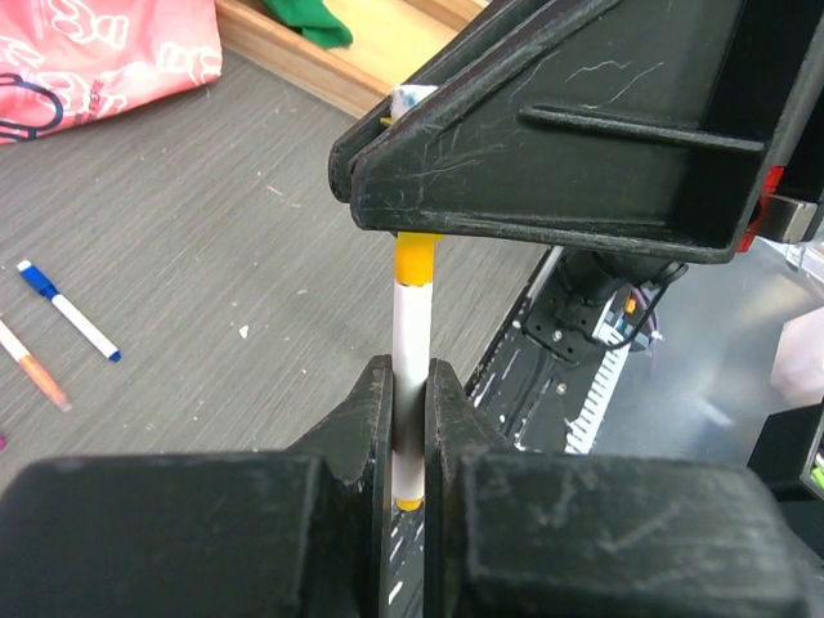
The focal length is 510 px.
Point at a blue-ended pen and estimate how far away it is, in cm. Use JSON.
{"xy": [30, 271], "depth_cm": 40.0}
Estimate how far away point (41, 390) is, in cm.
38.0
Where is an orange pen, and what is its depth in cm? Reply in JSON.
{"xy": [9, 341], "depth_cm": 38.1}
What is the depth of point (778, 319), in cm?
63.9
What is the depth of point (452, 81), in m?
0.096
